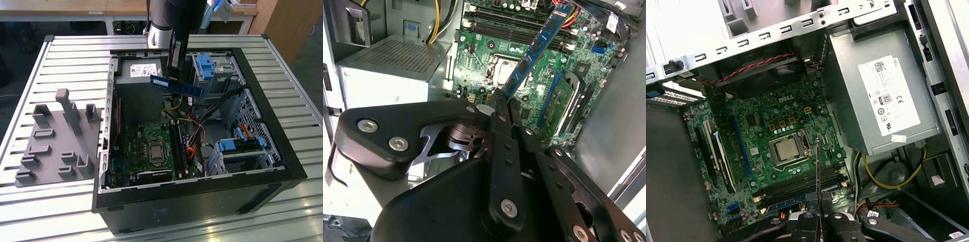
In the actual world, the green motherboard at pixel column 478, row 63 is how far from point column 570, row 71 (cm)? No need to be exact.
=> ~14 cm
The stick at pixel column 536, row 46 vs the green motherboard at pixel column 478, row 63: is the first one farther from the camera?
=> nope
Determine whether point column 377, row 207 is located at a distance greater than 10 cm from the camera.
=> nope
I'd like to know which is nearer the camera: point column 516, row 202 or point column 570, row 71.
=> Going with point column 516, row 202.
